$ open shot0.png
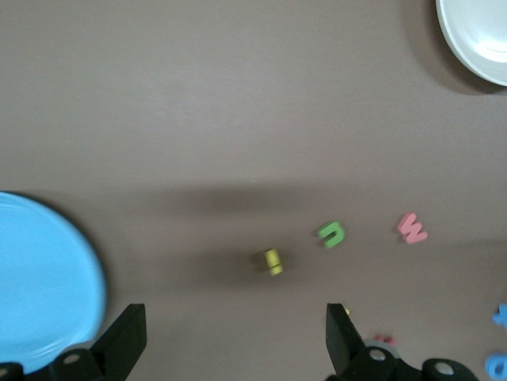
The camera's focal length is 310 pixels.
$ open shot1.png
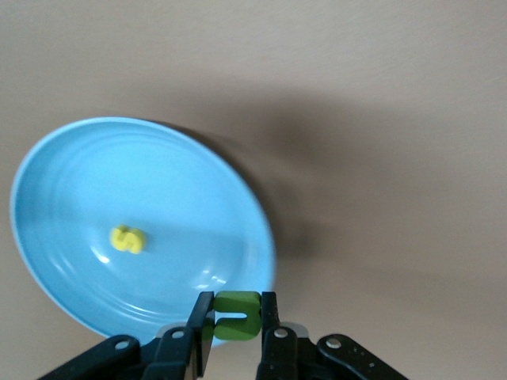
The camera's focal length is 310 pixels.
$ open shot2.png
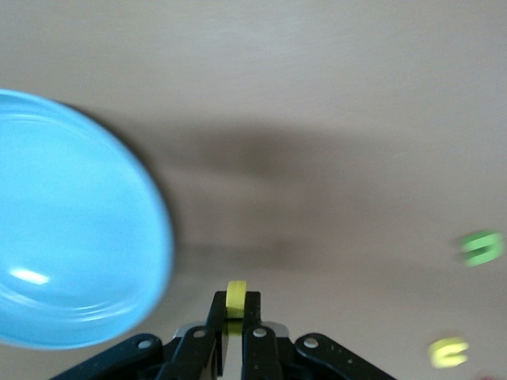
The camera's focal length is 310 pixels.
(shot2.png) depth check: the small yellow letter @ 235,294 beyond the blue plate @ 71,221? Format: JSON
{"result": false}
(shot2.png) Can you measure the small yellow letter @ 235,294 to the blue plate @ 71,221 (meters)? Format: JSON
{"result_m": 0.151}
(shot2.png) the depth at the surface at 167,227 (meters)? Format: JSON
{"result_m": 0.233}
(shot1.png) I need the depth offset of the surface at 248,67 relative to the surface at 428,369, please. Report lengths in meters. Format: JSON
{"result_m": -0.072}
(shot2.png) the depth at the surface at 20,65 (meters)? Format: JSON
{"result_m": 0.198}
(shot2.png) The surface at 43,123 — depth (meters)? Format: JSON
{"result_m": 0.201}
